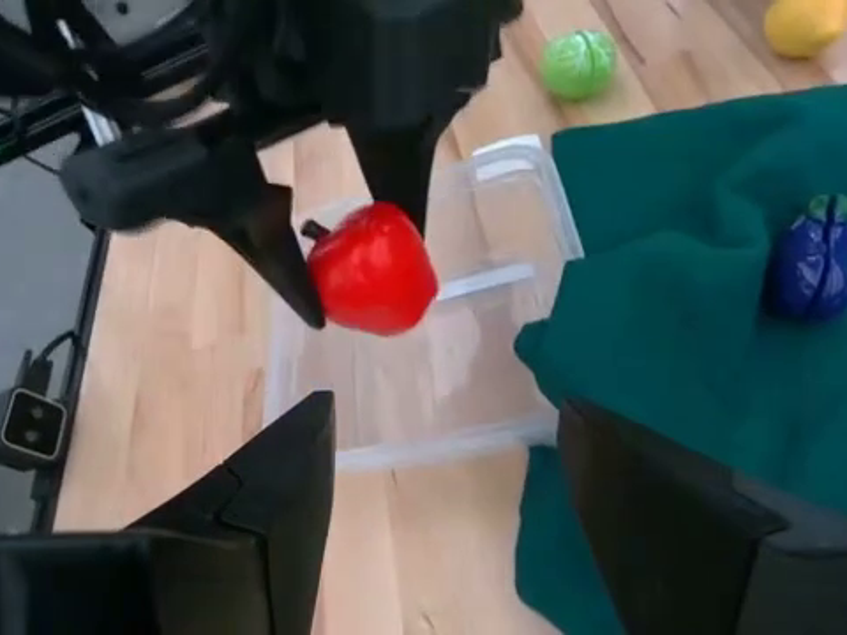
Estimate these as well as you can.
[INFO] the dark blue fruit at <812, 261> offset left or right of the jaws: 19.0cm right
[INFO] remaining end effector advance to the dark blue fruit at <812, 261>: 16.7cm
